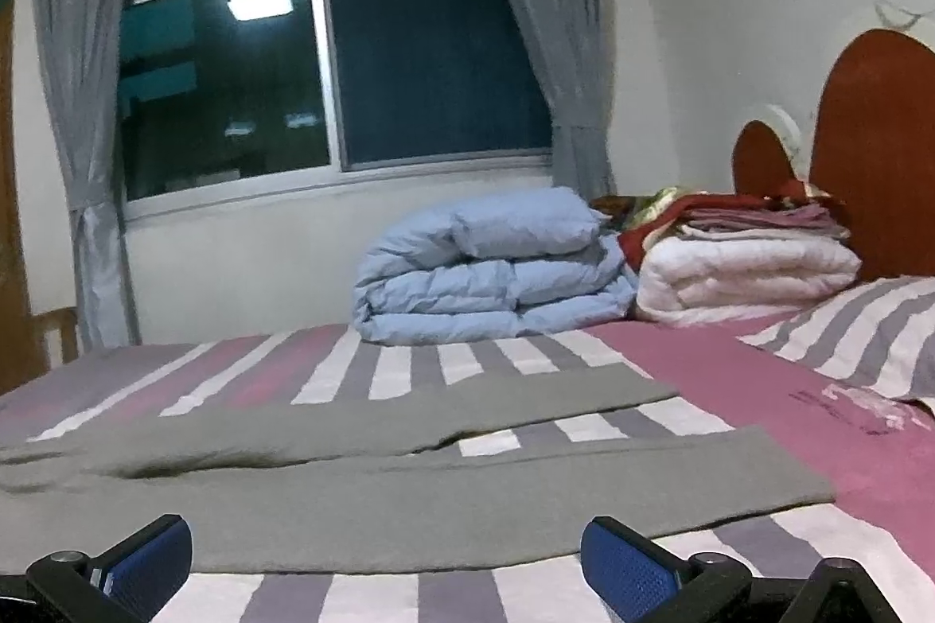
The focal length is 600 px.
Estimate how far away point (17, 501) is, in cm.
51.9
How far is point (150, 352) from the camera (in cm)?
143.5
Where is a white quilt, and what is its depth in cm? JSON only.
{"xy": [691, 282], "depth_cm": 99.8}
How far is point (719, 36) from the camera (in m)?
1.36
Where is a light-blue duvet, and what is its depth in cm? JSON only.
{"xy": [514, 264], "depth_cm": 108.1}
